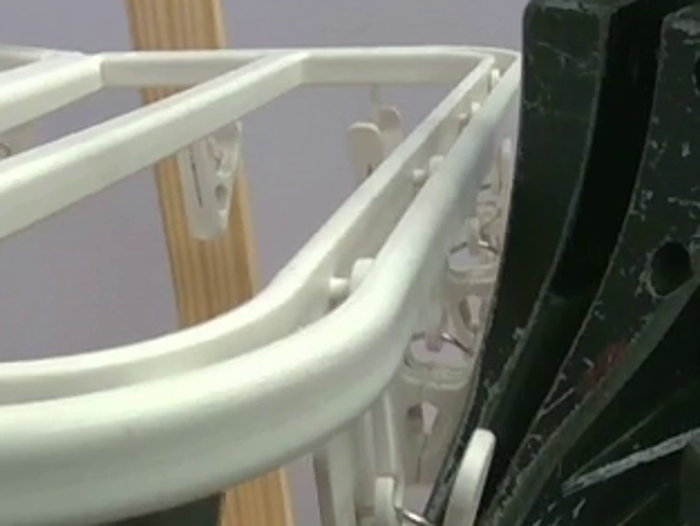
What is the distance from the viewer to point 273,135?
71.4 centimetres

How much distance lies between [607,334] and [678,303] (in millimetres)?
14

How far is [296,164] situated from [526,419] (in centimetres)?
55.5

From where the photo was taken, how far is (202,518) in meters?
0.141

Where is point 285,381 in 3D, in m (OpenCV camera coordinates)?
(-0.007, 0.012, 0.101)

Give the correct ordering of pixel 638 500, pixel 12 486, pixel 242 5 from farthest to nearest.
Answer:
1. pixel 242 5
2. pixel 638 500
3. pixel 12 486

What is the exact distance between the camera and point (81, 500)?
0.092 m

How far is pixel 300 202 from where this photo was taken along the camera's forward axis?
28.66 inches

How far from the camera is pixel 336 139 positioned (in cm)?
71.0

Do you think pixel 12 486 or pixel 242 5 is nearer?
pixel 12 486

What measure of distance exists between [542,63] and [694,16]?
0.103 feet

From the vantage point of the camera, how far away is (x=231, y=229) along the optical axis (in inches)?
21.96

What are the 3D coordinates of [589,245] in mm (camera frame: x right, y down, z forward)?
(45, -3, 180)

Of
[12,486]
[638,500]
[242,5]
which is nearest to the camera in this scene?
[12,486]

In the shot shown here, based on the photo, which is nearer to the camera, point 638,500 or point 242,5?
point 638,500

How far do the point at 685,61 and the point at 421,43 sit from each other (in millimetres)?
536

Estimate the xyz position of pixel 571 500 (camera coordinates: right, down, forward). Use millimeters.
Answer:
(41, 44, 175)

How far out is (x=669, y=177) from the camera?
164mm

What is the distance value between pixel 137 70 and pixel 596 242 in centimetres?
26.9

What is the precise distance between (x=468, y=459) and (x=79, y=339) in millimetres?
644

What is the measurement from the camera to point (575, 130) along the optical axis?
0.176 meters

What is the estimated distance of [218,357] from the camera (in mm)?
103
